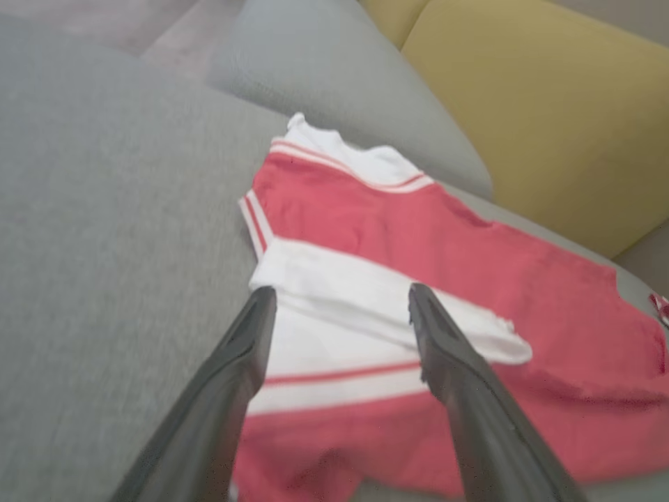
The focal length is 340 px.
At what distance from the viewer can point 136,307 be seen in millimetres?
140

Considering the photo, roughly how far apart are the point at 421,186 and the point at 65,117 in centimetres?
26.3

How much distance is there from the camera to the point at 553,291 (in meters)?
0.306

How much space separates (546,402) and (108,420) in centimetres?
22.5

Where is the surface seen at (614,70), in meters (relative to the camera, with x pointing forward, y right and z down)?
(0.581, 0.493, -0.319)

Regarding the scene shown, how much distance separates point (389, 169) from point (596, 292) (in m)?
0.263

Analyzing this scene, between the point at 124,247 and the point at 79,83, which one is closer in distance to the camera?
the point at 124,247

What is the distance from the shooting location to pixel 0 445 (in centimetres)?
9.5

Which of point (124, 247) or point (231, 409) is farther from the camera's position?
point (124, 247)

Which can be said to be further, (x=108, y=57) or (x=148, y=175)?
(x=108, y=57)

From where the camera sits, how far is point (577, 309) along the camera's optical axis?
0.302 metres

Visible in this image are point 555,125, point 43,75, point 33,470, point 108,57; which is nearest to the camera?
point 33,470

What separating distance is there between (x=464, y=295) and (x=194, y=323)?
176mm

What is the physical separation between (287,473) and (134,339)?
0.252ft

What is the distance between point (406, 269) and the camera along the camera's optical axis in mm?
223

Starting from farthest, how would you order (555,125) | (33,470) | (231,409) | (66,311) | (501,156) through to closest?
(501,156) > (555,125) > (66,311) > (33,470) > (231,409)

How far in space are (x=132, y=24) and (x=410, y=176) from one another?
1.467 metres

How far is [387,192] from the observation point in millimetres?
285

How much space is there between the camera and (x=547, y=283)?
311mm

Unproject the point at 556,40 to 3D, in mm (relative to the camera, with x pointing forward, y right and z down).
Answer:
(717, 474, -452)

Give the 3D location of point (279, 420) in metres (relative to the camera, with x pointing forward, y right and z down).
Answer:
(0.120, -0.020, 0.061)

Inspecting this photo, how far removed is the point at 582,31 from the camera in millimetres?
683
